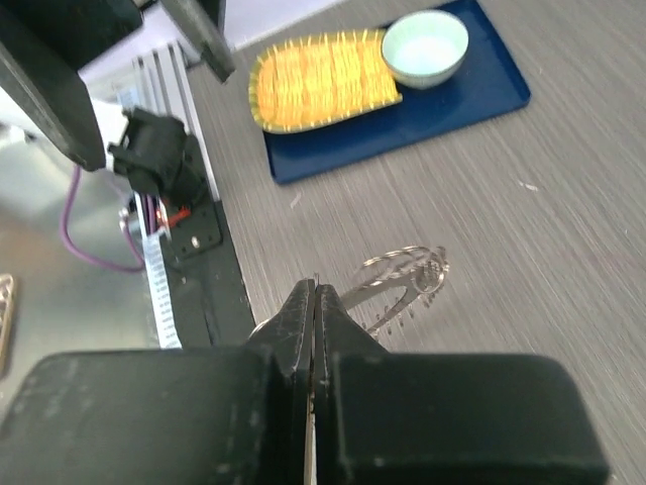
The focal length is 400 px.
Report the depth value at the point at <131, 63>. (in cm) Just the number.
69.9

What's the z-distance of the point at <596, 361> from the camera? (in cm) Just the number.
39.7

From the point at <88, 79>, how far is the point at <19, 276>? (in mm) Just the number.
368

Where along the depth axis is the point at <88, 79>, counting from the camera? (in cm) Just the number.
70.8

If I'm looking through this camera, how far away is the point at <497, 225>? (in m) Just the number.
0.465

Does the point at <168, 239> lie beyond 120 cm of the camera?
No

